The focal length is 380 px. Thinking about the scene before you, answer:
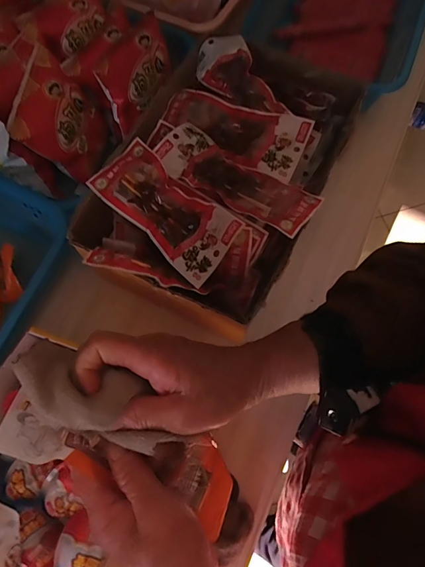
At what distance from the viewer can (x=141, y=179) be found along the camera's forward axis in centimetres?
44.4

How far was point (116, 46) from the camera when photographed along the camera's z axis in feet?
1.479

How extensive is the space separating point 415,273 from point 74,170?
44.2cm

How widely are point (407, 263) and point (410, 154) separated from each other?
1156 mm

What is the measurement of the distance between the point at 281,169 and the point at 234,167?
5.8 cm

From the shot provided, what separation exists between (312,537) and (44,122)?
51.2 centimetres

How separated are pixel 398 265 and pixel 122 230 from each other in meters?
0.328

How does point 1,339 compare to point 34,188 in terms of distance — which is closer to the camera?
point 1,339

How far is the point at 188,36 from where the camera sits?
1.837 ft

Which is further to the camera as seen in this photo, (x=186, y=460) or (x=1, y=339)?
(x=1, y=339)

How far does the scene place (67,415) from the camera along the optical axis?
0.829ft

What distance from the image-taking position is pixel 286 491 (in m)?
0.493

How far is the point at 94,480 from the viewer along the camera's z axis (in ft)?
0.876

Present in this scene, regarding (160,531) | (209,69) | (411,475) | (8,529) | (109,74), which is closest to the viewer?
(411,475)

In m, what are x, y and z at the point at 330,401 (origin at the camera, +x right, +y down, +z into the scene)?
(0.085, 0.085, 0.275)

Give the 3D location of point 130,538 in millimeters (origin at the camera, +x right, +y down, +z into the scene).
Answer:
(-54, 167, 249)

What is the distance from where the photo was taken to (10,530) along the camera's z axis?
347 millimetres

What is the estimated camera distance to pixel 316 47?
2.087 feet

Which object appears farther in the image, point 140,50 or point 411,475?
point 140,50

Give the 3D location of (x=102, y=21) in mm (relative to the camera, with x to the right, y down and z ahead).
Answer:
(-153, -365, 531)

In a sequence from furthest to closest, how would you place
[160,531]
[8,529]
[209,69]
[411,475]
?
[209,69] > [8,529] > [160,531] > [411,475]

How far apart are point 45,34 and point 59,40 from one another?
1.8cm

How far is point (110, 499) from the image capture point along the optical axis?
0.866 ft
